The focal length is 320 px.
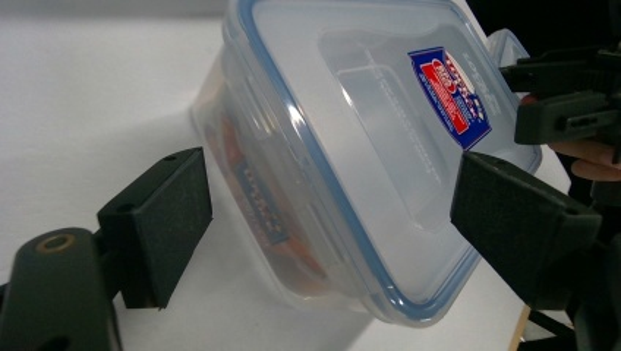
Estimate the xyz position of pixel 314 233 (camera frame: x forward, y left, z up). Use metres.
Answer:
(0.098, -0.001, -0.018)

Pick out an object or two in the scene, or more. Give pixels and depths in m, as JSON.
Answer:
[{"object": "container", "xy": [352, 146], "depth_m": 0.102}]

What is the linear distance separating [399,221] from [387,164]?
0.065ft

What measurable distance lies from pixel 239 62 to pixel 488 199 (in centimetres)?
8.2

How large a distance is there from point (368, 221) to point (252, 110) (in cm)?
5.0

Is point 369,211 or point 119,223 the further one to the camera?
point 369,211

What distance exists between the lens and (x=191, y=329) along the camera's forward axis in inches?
4.63

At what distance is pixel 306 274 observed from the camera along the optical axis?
0.124 m

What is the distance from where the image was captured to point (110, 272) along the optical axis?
0.214 ft

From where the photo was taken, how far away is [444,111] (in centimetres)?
14.2

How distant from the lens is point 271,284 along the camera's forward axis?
142mm

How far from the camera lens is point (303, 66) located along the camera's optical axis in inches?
4.01

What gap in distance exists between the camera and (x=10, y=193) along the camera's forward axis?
0.103 m

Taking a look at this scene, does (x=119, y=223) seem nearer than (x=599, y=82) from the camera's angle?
Yes

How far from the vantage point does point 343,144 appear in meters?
0.100

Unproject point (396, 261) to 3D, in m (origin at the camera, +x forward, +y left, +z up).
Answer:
(0.095, -0.026, -0.026)

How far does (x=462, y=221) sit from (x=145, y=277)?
0.086 meters

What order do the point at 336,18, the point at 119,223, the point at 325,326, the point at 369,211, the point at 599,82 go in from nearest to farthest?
the point at 119,223
the point at 369,211
the point at 336,18
the point at 325,326
the point at 599,82
